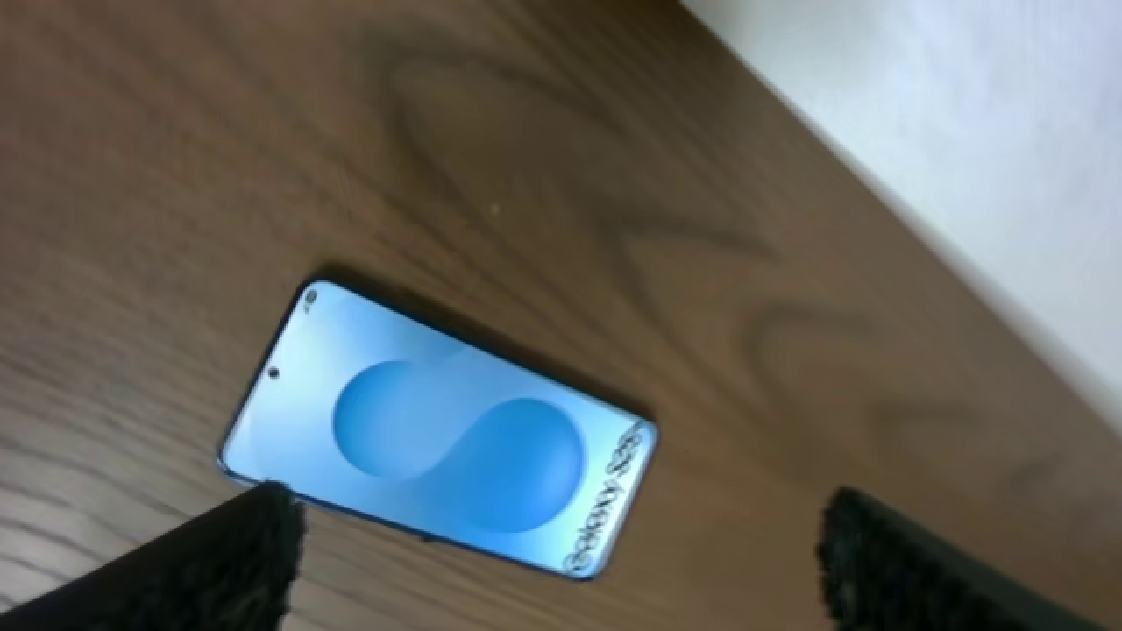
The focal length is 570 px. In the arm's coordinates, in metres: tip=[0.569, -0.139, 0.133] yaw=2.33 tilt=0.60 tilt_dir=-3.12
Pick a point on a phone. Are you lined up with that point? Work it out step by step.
Phone: at (414, 432)
Where the gripper would land, going straight down: (421, 399)
Gap right in the image: about -0.002 m
Gap up in the image: about -0.012 m
Image right, in the arm's axes = (cos(yaw), sin(yaw)) = (cos(2.33), sin(2.33)) = (-0.688, 0.725)
Image up, in the arm's axes = (-sin(yaw), cos(yaw)) = (-0.725, -0.688)
Move = gap right * image right + gap up * image up = -0.002 * (-0.688, 0.725) + (-0.012) * (-0.725, -0.688) = (0.010, 0.007) m
New position = tip + move = (0.569, -0.139) + (0.010, 0.007) = (0.579, -0.132) m
Distance to move = sqrt(0.010^2 + 0.007^2) = 0.012 m
Lined up (within 0.02 m)? 0.012 < 0.02, so yes
